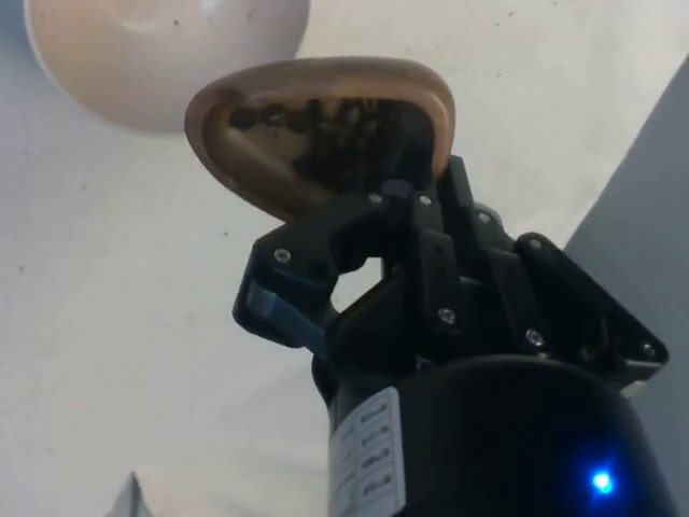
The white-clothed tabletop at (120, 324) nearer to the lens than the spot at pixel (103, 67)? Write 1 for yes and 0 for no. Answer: 0
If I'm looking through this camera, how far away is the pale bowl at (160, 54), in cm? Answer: 33.1 cm
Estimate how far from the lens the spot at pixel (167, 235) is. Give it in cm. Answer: 43.3 cm
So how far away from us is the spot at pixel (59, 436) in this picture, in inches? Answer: 21.2 in
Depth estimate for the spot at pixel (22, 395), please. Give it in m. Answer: 0.484 m
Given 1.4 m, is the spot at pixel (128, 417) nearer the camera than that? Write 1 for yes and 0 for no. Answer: 1
